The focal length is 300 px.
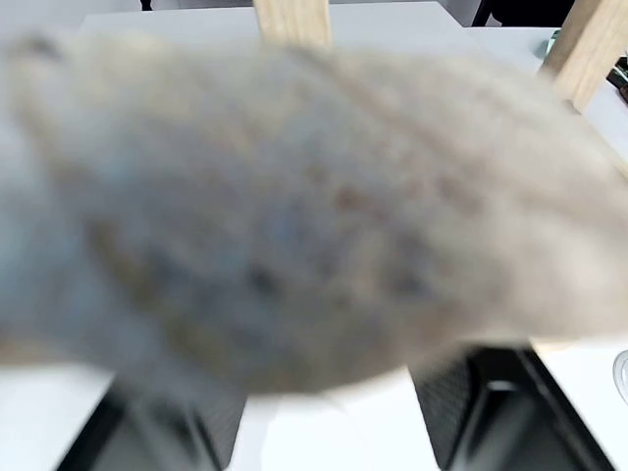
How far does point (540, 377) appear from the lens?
58mm

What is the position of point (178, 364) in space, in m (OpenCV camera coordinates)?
(-0.032, 0.026, 0.069)

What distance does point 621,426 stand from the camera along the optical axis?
220 millimetres

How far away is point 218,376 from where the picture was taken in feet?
0.221

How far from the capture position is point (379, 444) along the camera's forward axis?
21.5 centimetres

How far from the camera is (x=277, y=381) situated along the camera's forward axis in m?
0.067

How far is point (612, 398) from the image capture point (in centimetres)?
23.0

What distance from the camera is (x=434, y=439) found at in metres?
0.074

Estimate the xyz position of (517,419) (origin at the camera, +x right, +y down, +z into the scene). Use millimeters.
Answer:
(39, 32, 57)

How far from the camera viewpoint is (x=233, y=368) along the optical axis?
0.229 feet

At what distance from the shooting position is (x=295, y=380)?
0.067 m

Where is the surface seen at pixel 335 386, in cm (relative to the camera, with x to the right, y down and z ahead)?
(0.4, 3.1, 7.0)
